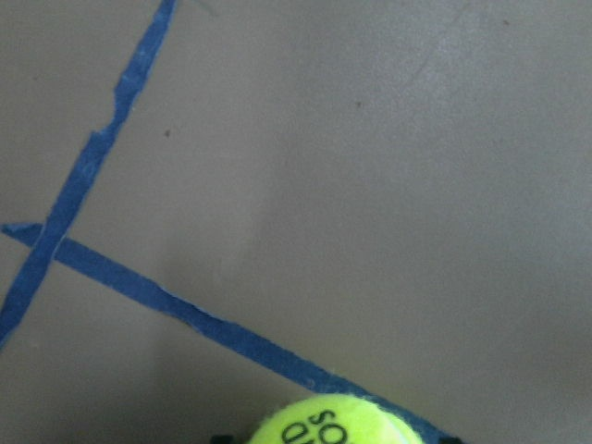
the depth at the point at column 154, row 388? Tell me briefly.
Close to 164 mm.
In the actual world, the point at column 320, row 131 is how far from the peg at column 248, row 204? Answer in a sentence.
I don't see any peg in this image.
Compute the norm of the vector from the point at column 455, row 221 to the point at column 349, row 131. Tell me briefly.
~54 mm
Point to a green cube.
I can't see the green cube here.
